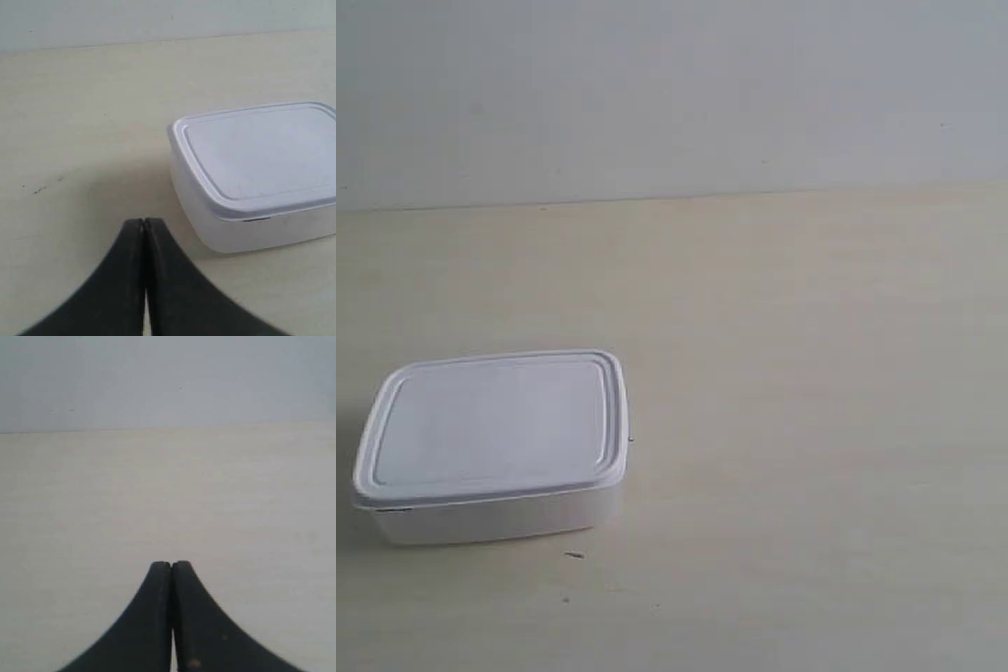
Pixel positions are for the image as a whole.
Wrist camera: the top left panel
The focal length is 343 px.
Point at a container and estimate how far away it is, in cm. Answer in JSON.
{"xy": [270, 172], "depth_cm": 28.9}
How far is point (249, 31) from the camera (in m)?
0.691
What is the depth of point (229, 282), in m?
0.279
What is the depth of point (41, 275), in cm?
28.2
